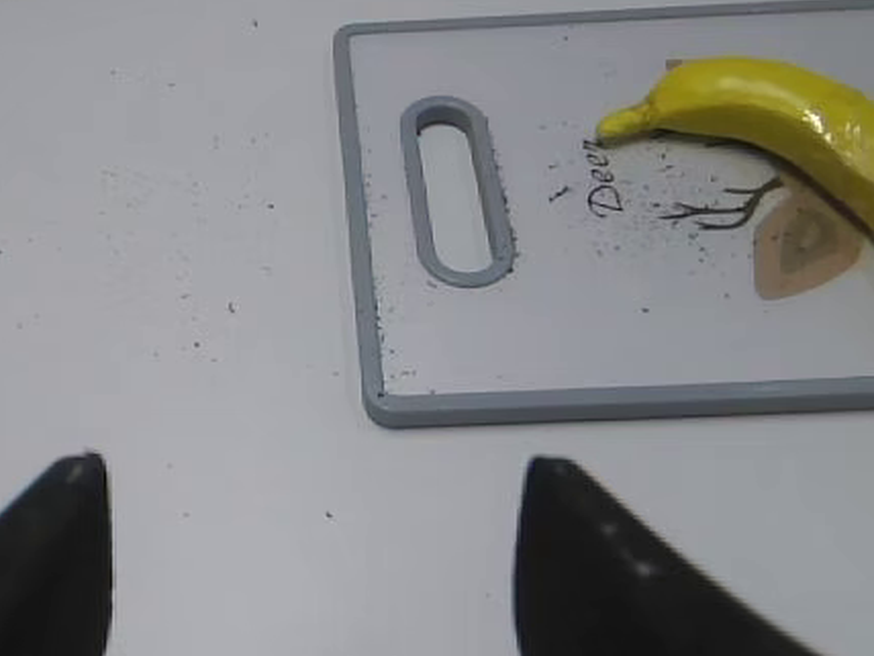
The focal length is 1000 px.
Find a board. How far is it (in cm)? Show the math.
Location: (664, 274)
Edges: (350, 225), (835, 204)
Size in the image = sqrt((835 - 350)^2 + (225 - 204)^2) = 485 px
True size: about 20.2 cm
Depth = focal length * true size / size in the image = 1000 * 20.2 / 485 = 41.6 cm
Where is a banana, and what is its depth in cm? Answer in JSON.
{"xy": [805, 117], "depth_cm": 41.3}
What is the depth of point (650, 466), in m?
0.359
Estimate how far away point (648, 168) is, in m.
0.438
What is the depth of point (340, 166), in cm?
45.3
